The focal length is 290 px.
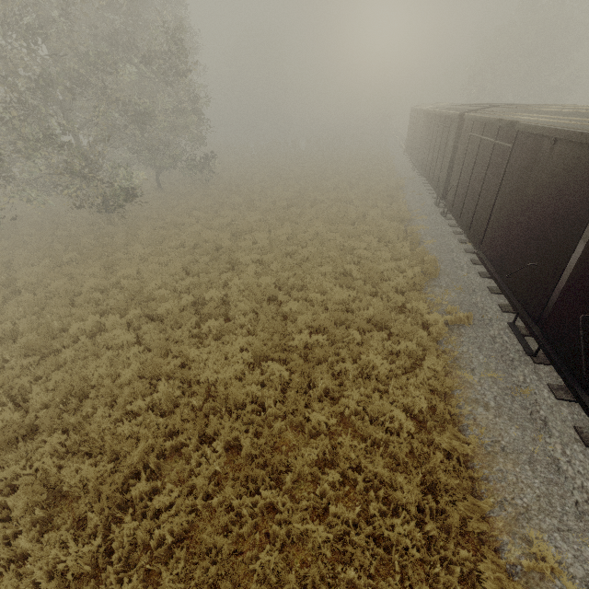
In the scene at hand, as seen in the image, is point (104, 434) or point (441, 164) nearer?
point (104, 434)

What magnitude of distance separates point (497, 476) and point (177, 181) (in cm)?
2919

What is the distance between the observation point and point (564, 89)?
28.6m

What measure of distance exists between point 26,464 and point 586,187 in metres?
11.9

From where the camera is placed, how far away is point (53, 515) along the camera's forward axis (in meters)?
5.31

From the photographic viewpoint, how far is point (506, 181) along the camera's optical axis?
26.4 feet

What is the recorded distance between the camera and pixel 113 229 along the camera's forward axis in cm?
1659

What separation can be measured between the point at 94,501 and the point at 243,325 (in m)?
5.40

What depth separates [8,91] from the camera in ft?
37.6

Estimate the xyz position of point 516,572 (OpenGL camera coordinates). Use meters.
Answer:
(3.16, -3.95, -4.18)

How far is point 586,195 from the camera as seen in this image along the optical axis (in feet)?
16.7

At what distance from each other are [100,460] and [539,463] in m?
8.07

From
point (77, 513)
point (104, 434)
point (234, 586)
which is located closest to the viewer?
point (234, 586)

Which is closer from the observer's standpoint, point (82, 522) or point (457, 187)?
point (82, 522)

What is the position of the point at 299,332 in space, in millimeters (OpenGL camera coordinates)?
(157, -1183, -9125)

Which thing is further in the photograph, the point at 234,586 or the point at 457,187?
the point at 457,187

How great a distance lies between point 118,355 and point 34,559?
15.0 feet

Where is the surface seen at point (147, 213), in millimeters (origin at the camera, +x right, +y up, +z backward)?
(-9720, 5393, -19500)

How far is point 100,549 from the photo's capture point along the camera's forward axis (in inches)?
183

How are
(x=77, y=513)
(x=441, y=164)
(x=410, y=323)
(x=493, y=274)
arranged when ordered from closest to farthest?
(x=77, y=513) → (x=493, y=274) → (x=410, y=323) → (x=441, y=164)

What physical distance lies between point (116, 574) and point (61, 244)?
16008 millimetres

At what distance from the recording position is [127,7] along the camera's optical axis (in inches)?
610
